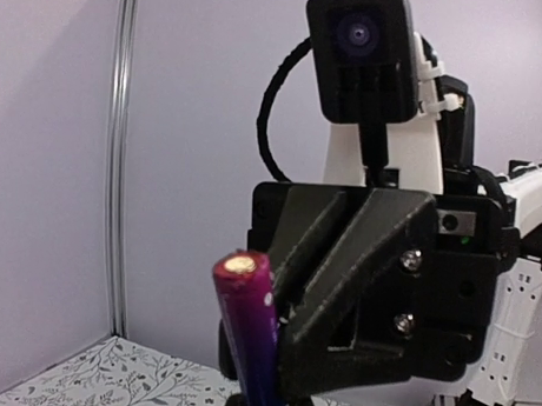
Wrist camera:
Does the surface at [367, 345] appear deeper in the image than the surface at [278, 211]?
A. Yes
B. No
B
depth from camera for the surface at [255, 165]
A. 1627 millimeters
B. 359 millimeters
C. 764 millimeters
C
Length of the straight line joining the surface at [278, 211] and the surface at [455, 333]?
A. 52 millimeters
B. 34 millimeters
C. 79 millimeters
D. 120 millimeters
C
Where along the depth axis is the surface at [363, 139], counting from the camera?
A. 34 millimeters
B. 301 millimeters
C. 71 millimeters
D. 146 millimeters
D
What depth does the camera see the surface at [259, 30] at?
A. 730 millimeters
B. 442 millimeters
A
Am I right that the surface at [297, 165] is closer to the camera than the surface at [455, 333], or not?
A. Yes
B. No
B
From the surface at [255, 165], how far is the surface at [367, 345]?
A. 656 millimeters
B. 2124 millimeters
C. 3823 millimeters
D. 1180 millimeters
A
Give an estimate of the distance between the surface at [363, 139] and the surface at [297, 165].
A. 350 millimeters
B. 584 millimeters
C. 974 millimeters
B
